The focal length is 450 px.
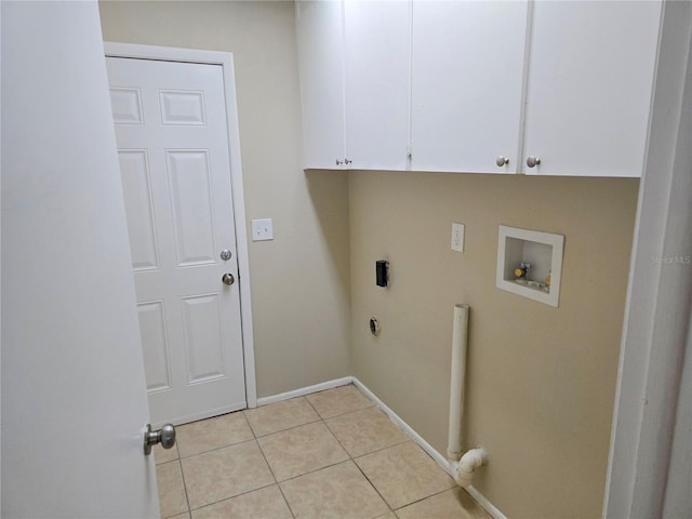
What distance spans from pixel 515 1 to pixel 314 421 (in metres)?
2.32

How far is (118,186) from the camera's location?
3.05ft

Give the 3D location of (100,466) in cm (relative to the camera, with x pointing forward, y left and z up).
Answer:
(70, 39, -32)

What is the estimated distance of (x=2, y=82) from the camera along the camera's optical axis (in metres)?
0.46

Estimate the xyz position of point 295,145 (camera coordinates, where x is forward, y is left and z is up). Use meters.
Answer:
(2.63, 0.30, 0.67)

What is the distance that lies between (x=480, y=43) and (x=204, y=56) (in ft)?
5.17

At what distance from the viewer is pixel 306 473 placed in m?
2.23

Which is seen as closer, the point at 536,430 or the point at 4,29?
the point at 4,29

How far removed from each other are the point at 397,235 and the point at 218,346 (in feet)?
4.13

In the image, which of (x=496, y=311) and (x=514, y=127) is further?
(x=496, y=311)

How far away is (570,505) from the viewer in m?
1.56

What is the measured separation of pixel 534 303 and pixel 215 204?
1.73 m

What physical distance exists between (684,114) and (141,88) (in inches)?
94.1

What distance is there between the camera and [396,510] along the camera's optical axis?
1977mm

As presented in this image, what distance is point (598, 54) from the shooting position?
102 centimetres

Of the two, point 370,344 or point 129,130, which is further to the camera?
point 370,344

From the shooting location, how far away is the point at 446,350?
2.12 m

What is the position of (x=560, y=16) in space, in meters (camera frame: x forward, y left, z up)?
(1.09, -0.53, 0.59)

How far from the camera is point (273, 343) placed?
9.27 feet

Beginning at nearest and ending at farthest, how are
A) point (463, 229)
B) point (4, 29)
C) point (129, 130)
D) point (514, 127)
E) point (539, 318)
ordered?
point (4, 29), point (514, 127), point (539, 318), point (463, 229), point (129, 130)

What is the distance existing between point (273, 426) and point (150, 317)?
0.94 m

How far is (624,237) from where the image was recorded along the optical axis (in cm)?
129

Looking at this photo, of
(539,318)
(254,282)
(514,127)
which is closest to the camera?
(514,127)
